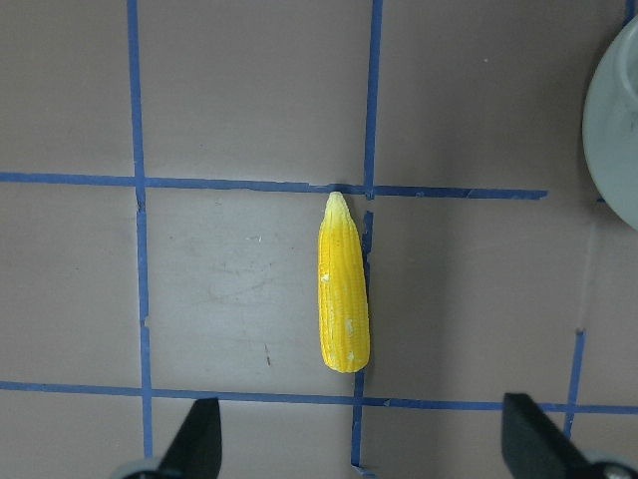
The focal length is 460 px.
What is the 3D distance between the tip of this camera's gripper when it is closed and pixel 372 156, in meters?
0.346

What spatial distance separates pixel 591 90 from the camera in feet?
1.428

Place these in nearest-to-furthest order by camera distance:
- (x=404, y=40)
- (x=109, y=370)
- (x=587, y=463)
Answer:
(x=587, y=463) → (x=404, y=40) → (x=109, y=370)

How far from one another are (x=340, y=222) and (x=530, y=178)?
0.664 ft

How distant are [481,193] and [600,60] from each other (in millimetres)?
169

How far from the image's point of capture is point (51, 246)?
0.496 metres

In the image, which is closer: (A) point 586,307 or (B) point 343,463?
(A) point 586,307

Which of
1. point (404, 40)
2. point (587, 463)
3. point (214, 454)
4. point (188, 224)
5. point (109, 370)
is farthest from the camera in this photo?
point (109, 370)

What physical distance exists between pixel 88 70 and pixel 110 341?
0.949ft

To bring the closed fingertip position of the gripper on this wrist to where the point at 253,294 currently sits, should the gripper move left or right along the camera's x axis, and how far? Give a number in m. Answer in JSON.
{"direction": "left", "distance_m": 0.088}

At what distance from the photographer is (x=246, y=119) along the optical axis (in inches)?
18.41

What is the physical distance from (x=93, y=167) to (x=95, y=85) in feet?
0.269

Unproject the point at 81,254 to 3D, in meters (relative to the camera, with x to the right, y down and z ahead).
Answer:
(-0.261, 0.018, 0.497)

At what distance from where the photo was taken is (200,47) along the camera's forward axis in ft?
1.493

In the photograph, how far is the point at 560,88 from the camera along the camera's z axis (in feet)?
1.497

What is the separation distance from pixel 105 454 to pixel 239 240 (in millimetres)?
307

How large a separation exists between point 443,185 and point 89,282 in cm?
39.4

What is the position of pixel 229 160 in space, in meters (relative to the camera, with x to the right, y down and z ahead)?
(-0.097, -0.081, 0.476)

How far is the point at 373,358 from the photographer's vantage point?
0.514m

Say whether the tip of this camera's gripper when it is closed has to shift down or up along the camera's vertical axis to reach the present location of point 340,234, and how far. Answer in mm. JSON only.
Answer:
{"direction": "up", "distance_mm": 63}

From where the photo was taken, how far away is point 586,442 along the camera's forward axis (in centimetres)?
52.8

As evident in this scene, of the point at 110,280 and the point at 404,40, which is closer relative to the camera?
the point at 404,40

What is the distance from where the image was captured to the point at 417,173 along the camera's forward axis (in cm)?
47.5

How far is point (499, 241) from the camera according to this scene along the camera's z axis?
1.596 ft

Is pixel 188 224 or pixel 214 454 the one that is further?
pixel 188 224

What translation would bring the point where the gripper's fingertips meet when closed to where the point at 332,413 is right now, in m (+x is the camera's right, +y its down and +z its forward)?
(-0.002, 0.141, 0.366)

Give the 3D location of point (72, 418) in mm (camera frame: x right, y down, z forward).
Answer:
(-292, 209, 533)
